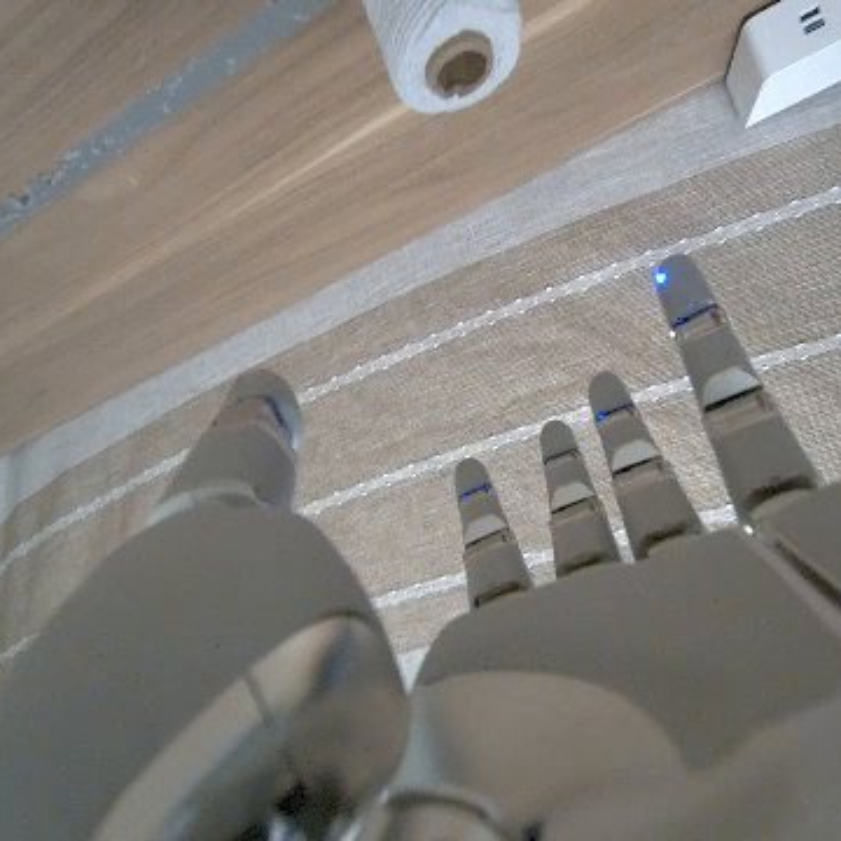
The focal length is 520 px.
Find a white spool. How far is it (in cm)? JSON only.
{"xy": [449, 38], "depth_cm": 16.5}
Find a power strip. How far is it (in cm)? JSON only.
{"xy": [814, 38], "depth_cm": 36.1}
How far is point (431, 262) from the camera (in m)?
0.519
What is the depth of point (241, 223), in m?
0.396
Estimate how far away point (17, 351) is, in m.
0.456
